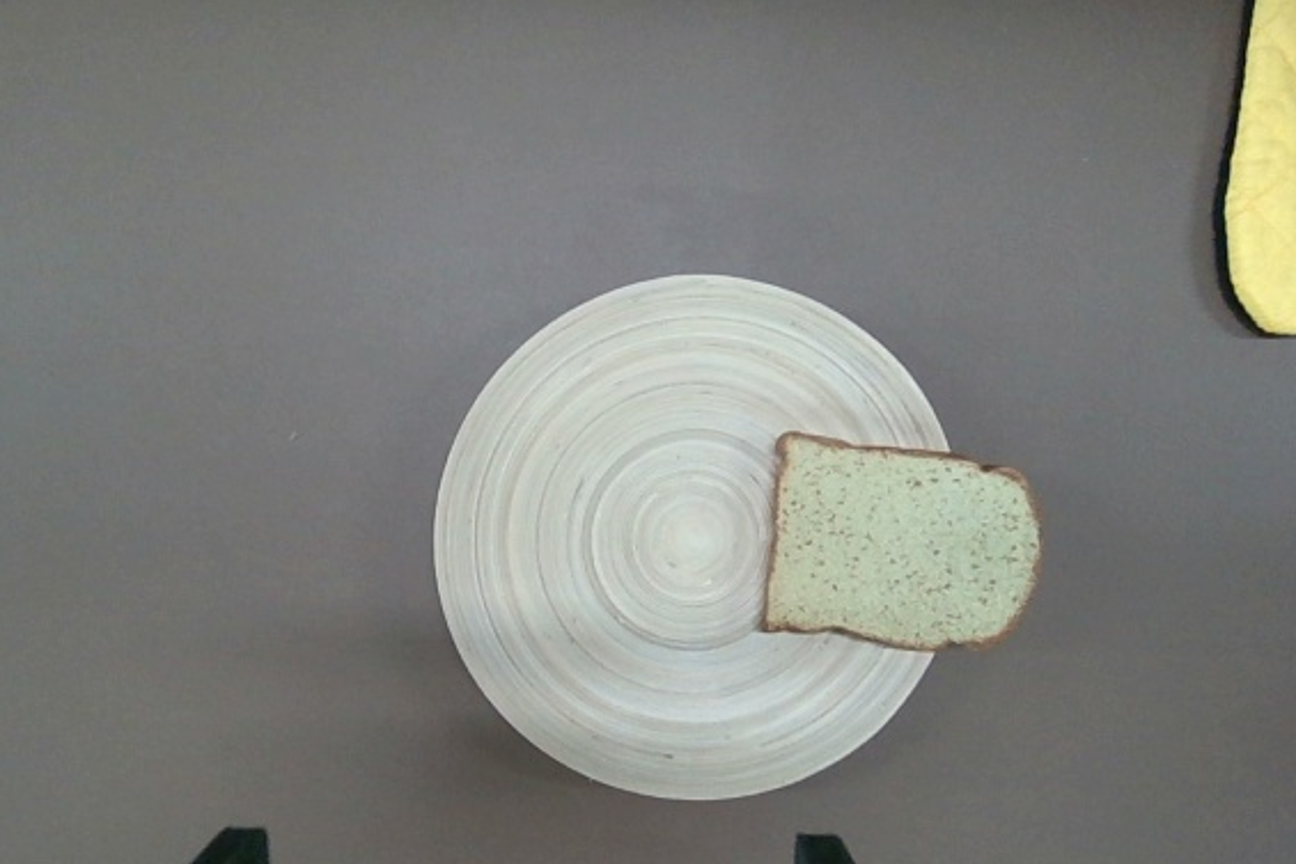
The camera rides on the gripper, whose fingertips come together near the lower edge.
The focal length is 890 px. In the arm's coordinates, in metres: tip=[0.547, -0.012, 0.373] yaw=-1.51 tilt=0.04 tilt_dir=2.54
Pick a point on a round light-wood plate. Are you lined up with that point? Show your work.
Round light-wood plate: pixel (634, 551)
Going straight down, the gripper lands at: (589, 547)
Gap right in the image: about 0.027 m
Gap up in the image: about -0.004 m
Image right, in the arm's axes = (cos(yaw), sin(yaw)) = (cos(-1.51), sin(-1.51)) = (0.061, -0.998)
Image up, in the arm's axes = (-sin(yaw), cos(yaw)) = (0.998, 0.061)
Move = gap right * image right + gap up * image up = 0.027 * (0.061, -0.998) + (-0.004) * (0.998, 0.061) = (-0.002, -0.027) m
New position = tip + move = (0.547, -0.012) + (-0.002, -0.027) = (0.545, -0.039) m
Distance to move = sqrt((-0.002)^2 + (-0.027)^2) = 0.027 m
Lined up (within 0.02 m)? 0.027 >= 0.02, so no
